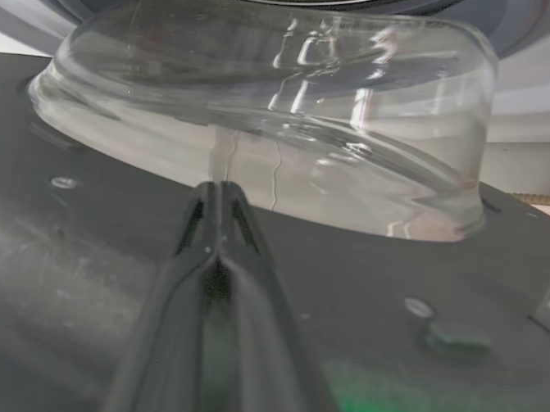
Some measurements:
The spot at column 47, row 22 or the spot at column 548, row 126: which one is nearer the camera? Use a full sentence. Looking at the spot at column 47, row 22 and the spot at column 548, row 126, the camera sits closer to the spot at column 47, row 22.
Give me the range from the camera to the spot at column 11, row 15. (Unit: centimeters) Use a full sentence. The spot at column 11, row 15 has a depth from the camera of 31.7 centimeters.
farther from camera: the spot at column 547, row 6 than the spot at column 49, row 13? No.
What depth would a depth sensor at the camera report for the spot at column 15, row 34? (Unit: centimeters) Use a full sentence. The estimated depth of the spot at column 15, row 34 from the camera is 33.2 centimeters.
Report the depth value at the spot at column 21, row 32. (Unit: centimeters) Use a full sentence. Seen from the camera, the spot at column 21, row 32 lies at a depth of 33.5 centimeters.
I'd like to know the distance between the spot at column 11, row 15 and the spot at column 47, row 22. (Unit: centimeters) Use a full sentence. The distance separating the spot at column 11, row 15 and the spot at column 47, row 22 is roughly 3.3 centimeters.
